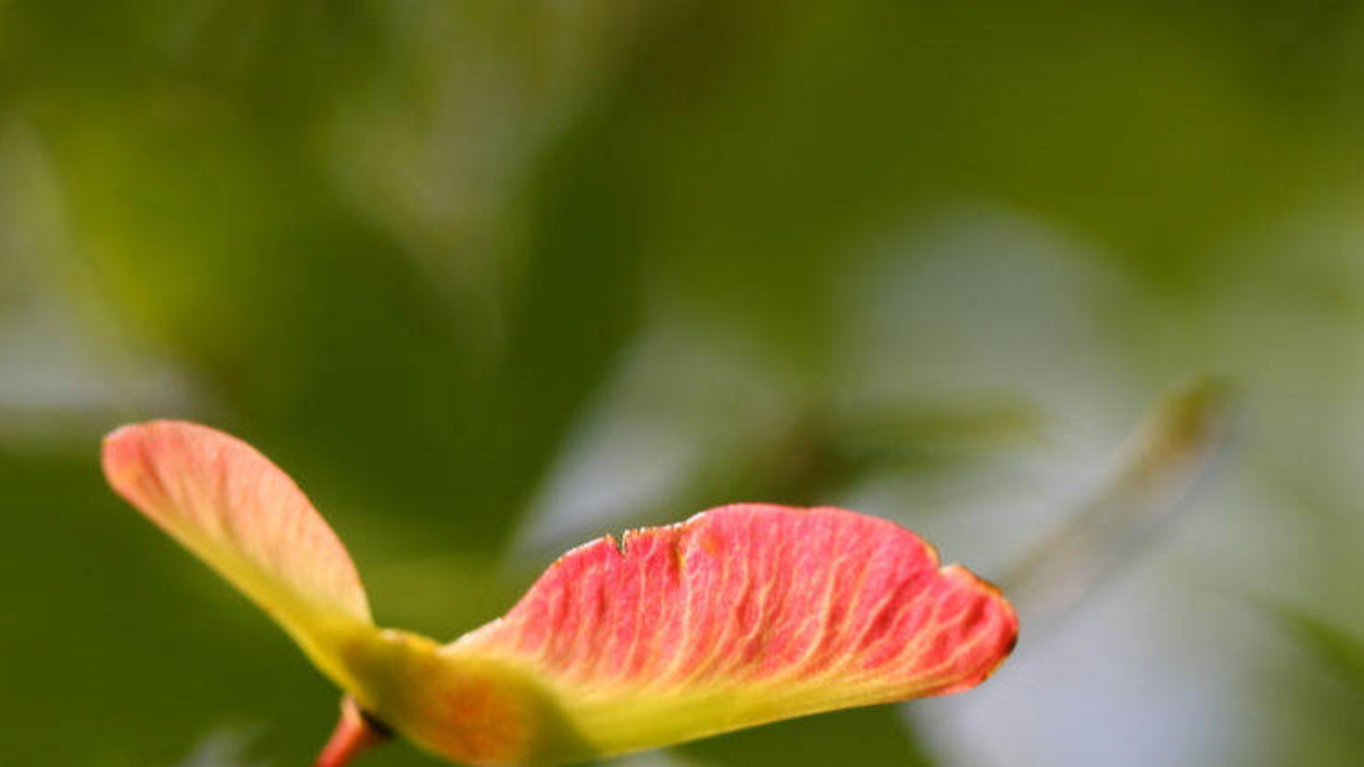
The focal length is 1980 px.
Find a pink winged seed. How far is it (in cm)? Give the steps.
Position in the image: (756, 613)
Edge pixels: (454, 645), (1013, 613)
Size in pixels = √((1013 − 454)² + (645 − 613)²) = 560 px
Real size ≈ 1.7 cm
Distance = focal length × real size / size in pixels = 1980 × 1.7 / 560 = 6.0 cm
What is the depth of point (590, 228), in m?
0.114
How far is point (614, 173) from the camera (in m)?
0.113
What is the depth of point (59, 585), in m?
0.091
